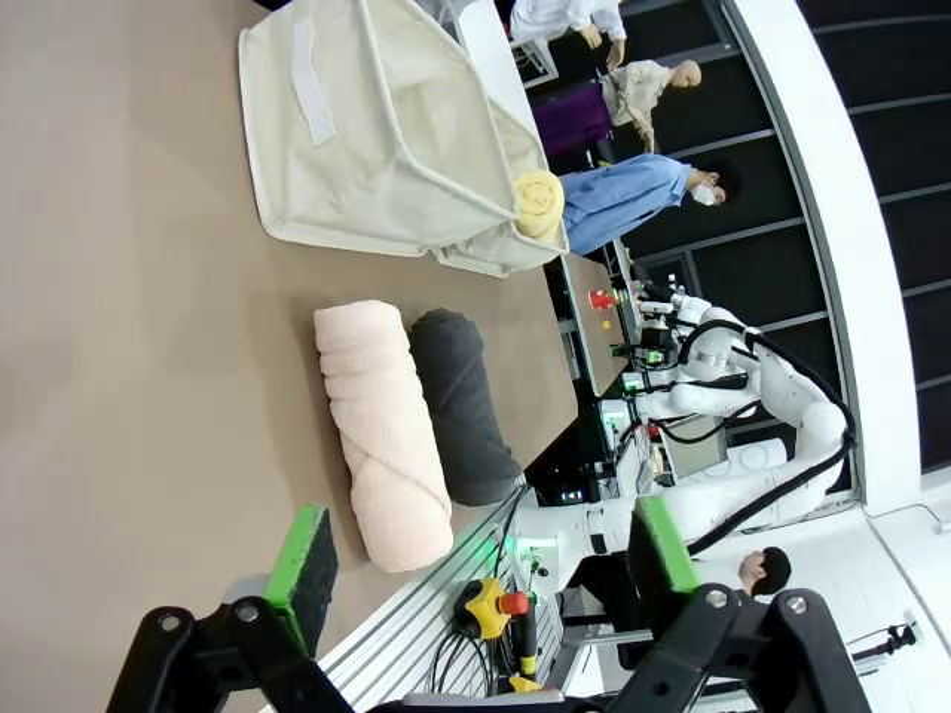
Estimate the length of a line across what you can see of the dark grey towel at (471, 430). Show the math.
Physical size: about 20.8 cm
Edges: (439, 309), (490, 502)
Apparent size = sqrt((490 - 439)^2 + (502 - 309)^2) = 200 px
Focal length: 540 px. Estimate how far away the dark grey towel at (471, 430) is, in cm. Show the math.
Distance = focal length * physical size / apparent size = 540 * 20.8 / 200 = 56.2 cm
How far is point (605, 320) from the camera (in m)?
2.37
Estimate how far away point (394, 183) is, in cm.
38.7
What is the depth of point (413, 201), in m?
0.43
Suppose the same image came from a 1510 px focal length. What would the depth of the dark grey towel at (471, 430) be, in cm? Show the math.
Distance = focal length * physical size / apparent size = 1510 * 20.8 / 200 = 157.0 cm
